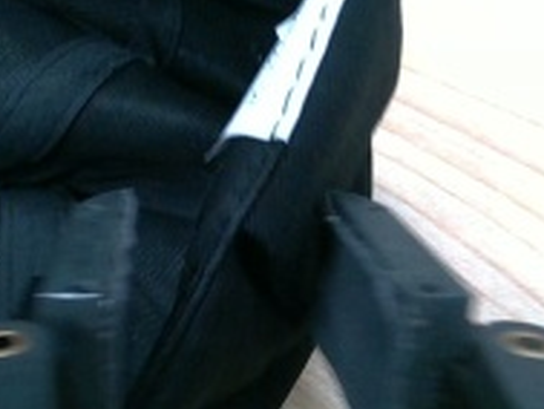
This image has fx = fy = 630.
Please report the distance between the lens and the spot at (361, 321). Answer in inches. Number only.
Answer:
3.3
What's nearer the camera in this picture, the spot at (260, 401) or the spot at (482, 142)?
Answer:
spot at (260, 401)
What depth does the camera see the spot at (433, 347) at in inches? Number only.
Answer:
3.0
